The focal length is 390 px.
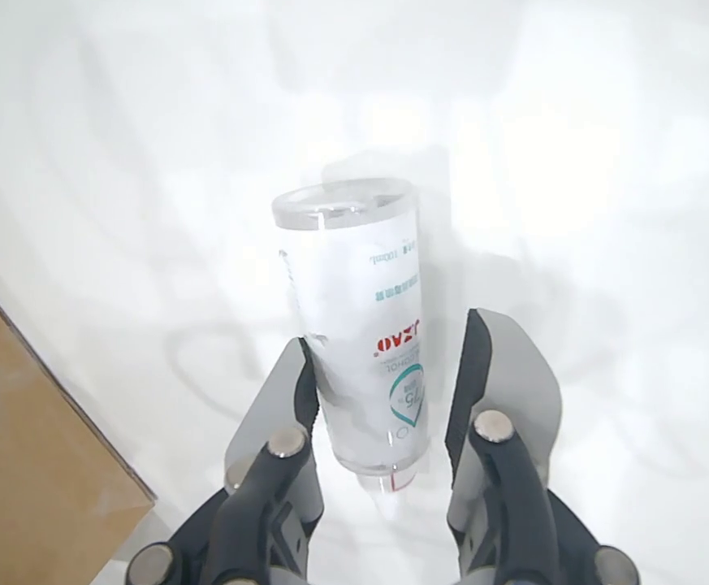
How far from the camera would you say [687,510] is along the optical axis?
146 millimetres

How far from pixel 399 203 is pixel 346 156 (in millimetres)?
52

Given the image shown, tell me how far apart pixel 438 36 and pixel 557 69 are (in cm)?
3.3

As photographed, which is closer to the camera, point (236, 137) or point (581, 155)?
point (581, 155)

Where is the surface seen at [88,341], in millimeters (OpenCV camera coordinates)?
(-142, 28, 219)

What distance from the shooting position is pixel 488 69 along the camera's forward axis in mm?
107

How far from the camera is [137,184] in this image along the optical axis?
16.1cm

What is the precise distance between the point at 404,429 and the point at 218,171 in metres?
0.11

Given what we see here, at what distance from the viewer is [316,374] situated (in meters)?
0.11

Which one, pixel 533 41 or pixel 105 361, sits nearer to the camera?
pixel 533 41

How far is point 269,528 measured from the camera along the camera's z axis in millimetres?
71

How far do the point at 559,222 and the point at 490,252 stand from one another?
0.02 metres

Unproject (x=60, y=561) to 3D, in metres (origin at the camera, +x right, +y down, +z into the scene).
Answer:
(-0.173, 0.157, 0.227)

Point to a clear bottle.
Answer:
(351, 278)

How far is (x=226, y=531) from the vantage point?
0.228ft

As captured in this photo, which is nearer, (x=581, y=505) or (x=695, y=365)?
(x=695, y=365)

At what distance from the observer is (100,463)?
26.3cm

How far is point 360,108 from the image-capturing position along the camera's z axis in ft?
0.40
